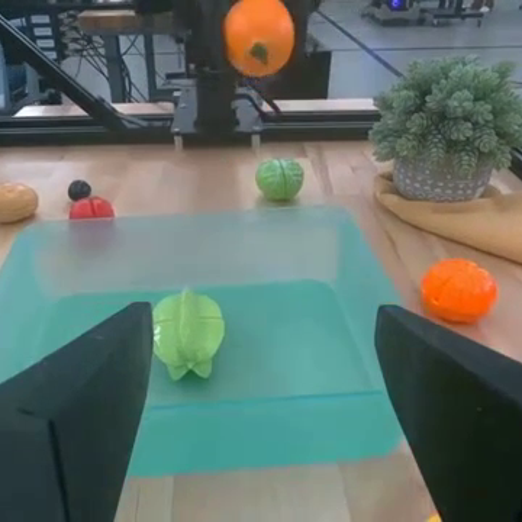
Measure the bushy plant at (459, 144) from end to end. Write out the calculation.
Actual span: about 13.4 cm
Opposite edges: (421, 62), (481, 191)
Span in pixels = sqrt((481 - 421)^2 + (191 - 62)^2) = 142 px
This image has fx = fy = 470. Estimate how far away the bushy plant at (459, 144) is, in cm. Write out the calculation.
Depth = focal length * actual span / span in pixels = 470 * 13.4 / 142 = 44.4 cm
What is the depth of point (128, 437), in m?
0.088
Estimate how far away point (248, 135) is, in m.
0.645
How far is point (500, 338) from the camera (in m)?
0.344
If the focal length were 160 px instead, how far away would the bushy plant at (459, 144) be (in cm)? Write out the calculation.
Depth = focal length * actual span / span in pixels = 160 * 13.4 / 142 = 15.1 cm
